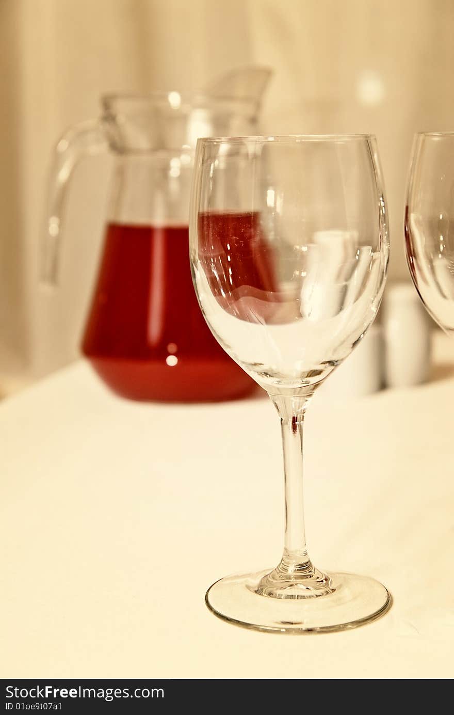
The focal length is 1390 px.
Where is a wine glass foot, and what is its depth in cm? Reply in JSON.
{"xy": [298, 606], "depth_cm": 55.5}
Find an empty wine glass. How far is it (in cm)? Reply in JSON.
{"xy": [289, 324], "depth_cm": 54.3}
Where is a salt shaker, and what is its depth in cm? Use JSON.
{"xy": [405, 337], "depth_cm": 90.0}
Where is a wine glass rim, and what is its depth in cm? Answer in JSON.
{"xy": [287, 138], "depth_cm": 53.7}
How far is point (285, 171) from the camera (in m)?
0.534
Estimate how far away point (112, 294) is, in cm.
88.9
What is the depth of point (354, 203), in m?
0.543
